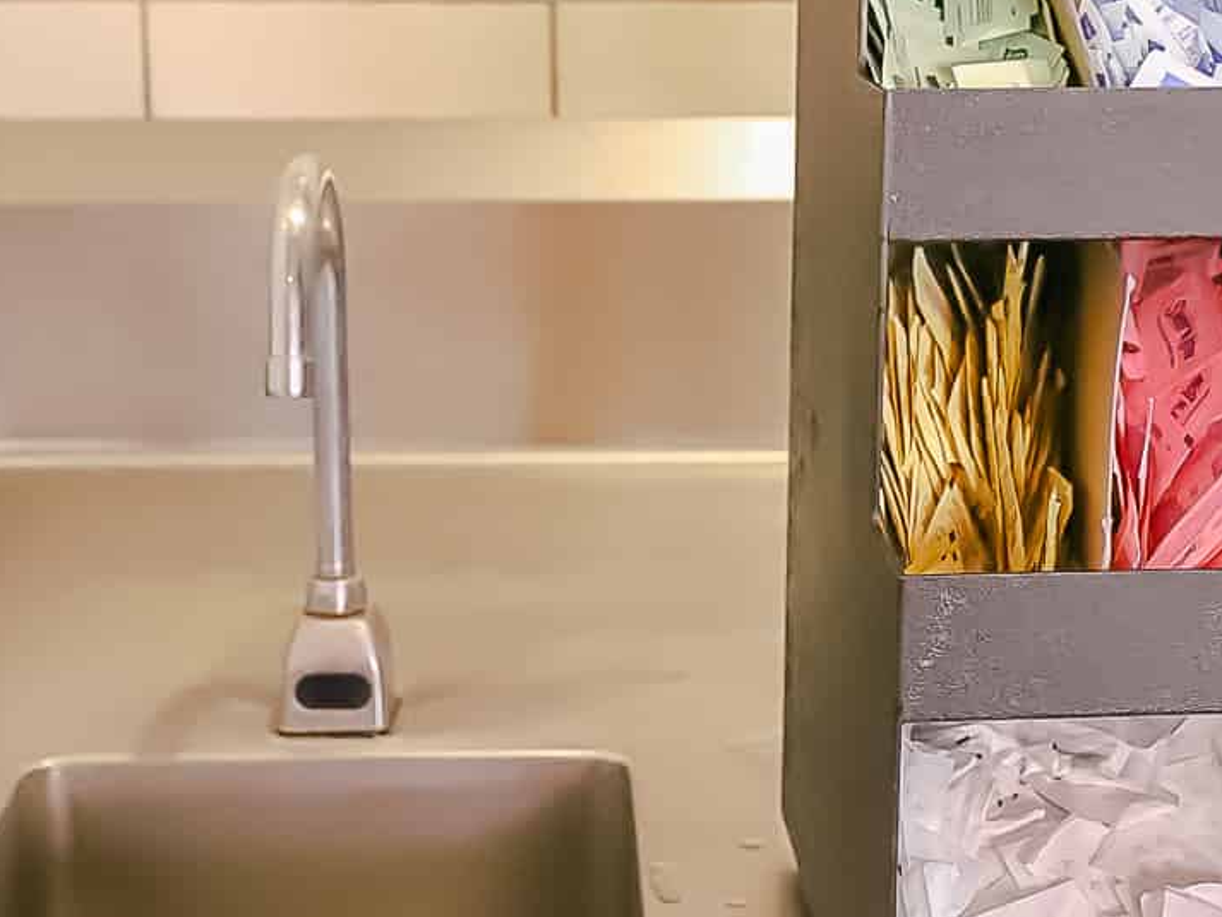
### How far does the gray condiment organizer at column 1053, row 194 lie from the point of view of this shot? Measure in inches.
30.8 in

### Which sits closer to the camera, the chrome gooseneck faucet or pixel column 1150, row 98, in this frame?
pixel column 1150, row 98

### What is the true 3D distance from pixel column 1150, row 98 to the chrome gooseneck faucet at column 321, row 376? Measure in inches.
18.1 in

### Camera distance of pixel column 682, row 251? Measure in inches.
56.5 in

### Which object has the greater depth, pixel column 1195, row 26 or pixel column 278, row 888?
pixel column 278, row 888

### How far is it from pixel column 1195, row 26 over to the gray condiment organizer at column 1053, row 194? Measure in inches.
2.8 in

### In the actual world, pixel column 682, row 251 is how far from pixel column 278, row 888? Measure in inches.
17.3 in

